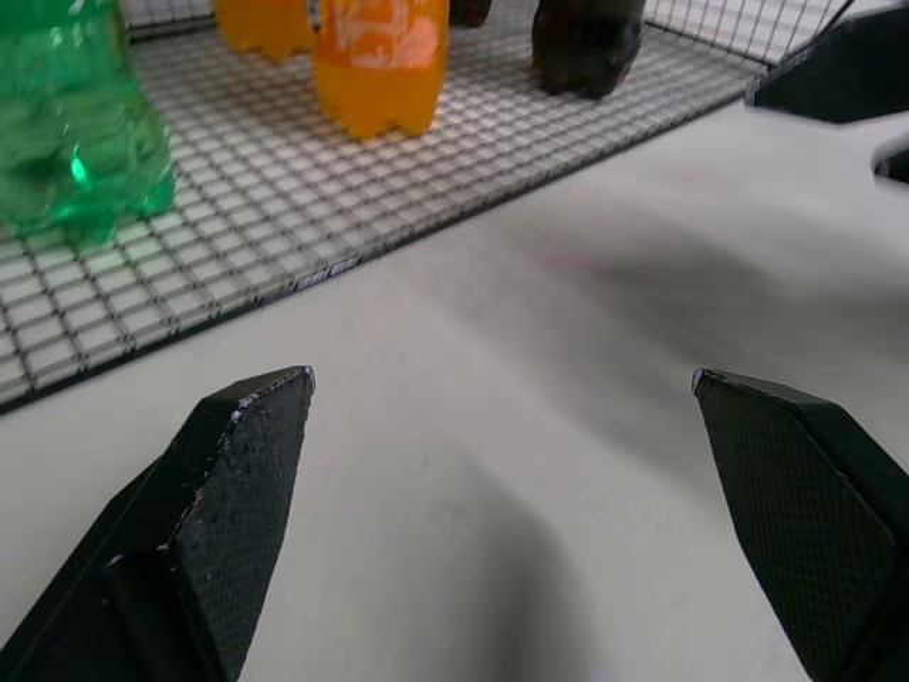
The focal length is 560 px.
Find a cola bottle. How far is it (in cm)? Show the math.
Pixel: (585, 39)
Edges: (534, 49), (638, 49)
Span in the image = 638 - 534 = 104 px
Actual span ~ 5.4 cm
Distance = focal length * actual span / span in the image = 560 * 5.4 / 104 = 29.1 cm
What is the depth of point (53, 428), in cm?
13.4
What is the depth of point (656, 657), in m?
0.106
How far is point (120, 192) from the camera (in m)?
0.188
